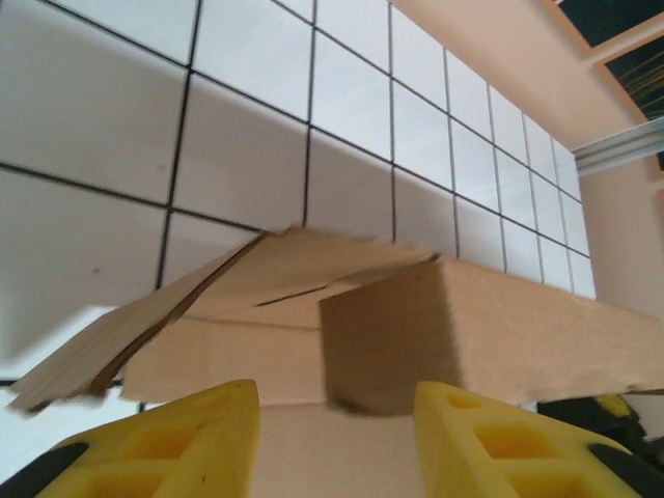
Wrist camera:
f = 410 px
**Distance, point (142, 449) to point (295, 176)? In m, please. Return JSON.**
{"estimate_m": 0.260}

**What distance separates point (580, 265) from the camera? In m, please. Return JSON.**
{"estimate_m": 0.654}

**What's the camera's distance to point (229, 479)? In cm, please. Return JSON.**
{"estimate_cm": 7.1}

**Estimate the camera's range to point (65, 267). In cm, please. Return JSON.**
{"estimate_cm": 20.5}

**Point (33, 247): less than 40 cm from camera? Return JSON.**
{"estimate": true}

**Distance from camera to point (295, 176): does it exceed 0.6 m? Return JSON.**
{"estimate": false}

